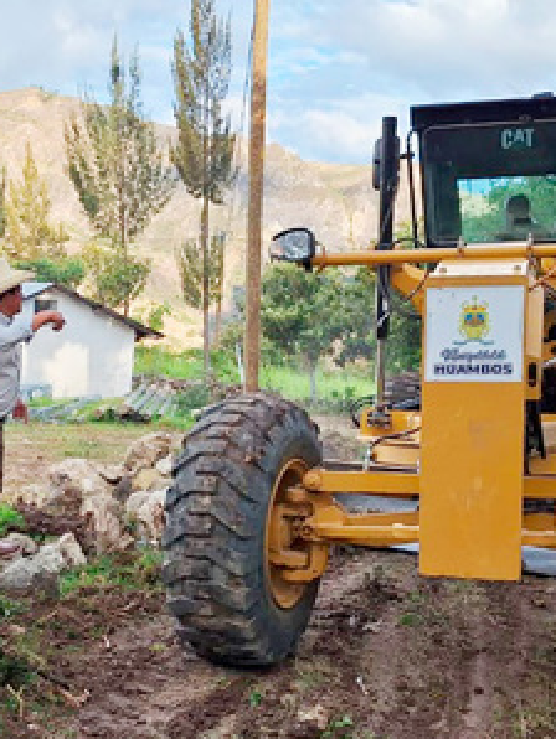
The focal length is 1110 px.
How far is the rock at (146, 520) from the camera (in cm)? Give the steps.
Edges: (157, 489), (157, 546)
Physical size: about 40.7 cm
Size in pixels = 546 - 489 = 57 px
Distance = focal length * physical size / size in pixels = 1110 * 40.7 / 57 = 792.6 cm
